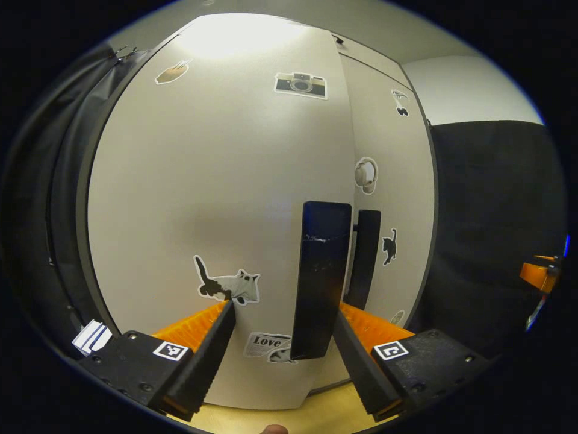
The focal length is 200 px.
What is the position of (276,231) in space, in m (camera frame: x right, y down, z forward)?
(-0.008, 0.011, 0.125)

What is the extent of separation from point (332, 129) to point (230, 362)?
0.805ft

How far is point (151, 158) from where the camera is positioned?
109 millimetres

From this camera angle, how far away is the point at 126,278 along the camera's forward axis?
0.365 feet

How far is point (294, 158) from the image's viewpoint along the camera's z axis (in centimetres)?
12.3

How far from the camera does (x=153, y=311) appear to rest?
116mm

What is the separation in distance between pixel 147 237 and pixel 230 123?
11.0cm

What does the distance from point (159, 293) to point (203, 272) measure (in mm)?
49

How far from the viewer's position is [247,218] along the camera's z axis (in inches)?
4.80

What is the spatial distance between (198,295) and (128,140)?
15.2 cm

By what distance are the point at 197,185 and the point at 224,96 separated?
0.08m

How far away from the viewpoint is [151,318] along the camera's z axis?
116 millimetres

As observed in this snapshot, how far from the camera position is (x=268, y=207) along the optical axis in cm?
12.3

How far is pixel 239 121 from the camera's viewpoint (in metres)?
0.12

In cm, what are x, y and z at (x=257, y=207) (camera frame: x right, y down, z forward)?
(-2.0, -0.7, 12.2)

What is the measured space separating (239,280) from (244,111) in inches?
5.35

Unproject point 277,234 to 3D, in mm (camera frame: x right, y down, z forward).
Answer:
(-8, 13, 125)

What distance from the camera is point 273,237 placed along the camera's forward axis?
125mm
